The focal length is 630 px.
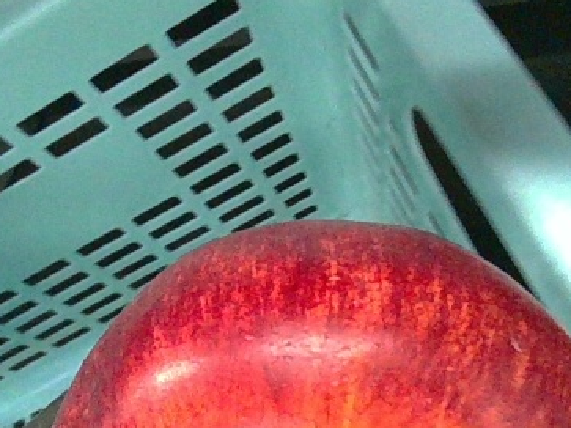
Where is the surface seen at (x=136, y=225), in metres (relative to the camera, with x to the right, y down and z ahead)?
(-0.066, 0.005, 0.275)

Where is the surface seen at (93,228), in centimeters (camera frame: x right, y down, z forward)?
(-8.2, 0.7, 26.5)

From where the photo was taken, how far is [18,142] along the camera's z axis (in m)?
0.22

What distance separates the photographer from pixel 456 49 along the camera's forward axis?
0.15 meters

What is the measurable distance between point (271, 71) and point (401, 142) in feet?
0.23

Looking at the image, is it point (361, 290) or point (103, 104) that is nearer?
point (361, 290)

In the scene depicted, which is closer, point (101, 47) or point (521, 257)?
point (521, 257)

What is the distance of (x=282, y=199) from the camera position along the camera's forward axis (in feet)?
0.98

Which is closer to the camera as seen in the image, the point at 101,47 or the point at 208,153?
the point at 101,47

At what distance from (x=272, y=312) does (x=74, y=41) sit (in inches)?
6.56

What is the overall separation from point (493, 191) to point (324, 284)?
0.262ft

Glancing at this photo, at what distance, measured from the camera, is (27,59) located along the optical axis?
0.20 m

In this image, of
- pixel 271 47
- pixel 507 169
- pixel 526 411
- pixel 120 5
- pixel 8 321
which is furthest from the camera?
pixel 8 321

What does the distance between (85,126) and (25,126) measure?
2.1 cm

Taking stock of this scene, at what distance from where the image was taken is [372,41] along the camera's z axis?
183 mm

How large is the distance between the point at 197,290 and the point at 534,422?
0.119 ft

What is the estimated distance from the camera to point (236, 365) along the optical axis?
60 mm

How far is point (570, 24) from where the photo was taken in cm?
60.3

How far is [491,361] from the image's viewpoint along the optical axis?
2.41 inches

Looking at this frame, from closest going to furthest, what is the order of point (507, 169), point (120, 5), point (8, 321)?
point (507, 169) < point (120, 5) < point (8, 321)

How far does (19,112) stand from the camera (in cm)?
21.0

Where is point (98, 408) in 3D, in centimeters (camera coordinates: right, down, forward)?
(-2.0, 2.0, 6.3)
